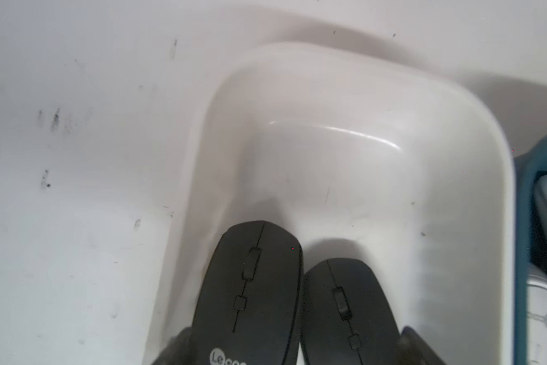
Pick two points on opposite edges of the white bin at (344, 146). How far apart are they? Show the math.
True size ≈ 16.2 cm
Edges: (181, 194), (512, 255)
Size in the image = sqrt((512 - 181)^2 + (255 - 194)^2) = 337 px
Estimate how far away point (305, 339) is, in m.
0.160
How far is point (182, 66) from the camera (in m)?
0.200
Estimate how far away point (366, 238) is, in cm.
19.5
